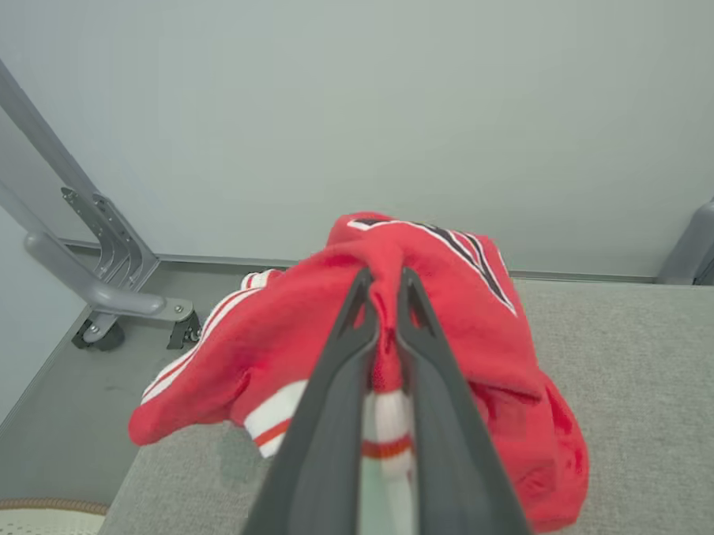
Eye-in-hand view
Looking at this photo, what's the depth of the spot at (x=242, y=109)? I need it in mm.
509 millimetres
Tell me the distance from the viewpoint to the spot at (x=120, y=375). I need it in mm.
724 millimetres
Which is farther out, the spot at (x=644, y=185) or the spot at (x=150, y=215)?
the spot at (x=150, y=215)
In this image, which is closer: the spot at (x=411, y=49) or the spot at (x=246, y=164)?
the spot at (x=411, y=49)
